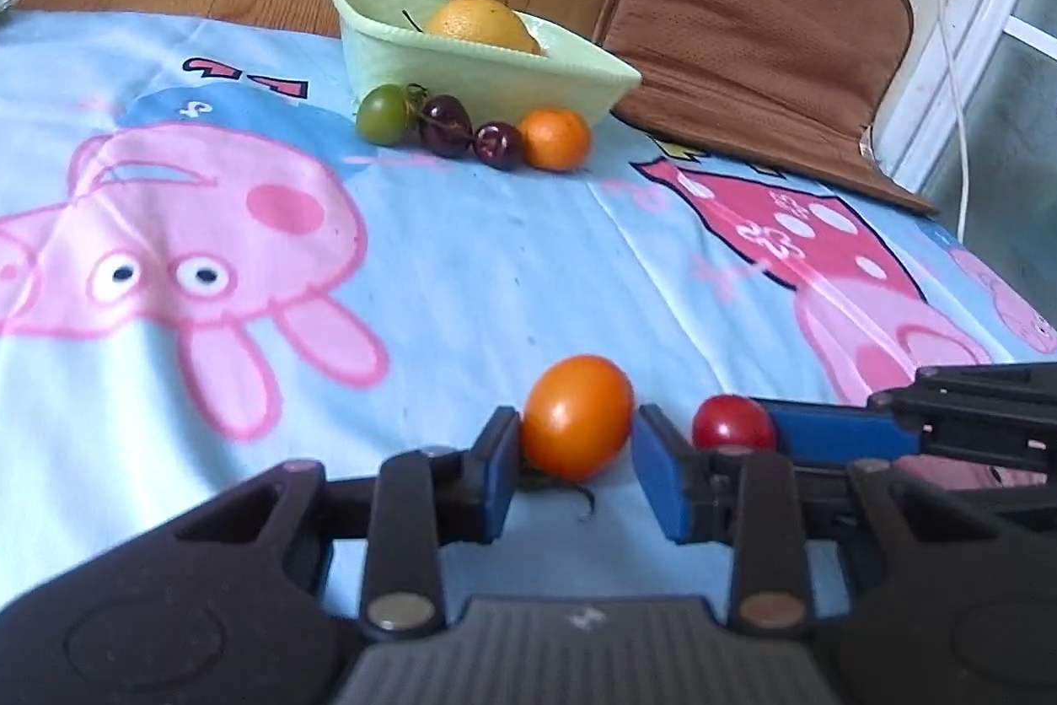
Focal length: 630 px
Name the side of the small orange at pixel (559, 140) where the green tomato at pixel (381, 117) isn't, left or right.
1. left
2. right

2.

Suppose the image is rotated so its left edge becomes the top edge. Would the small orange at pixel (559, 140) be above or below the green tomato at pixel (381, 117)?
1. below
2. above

1.

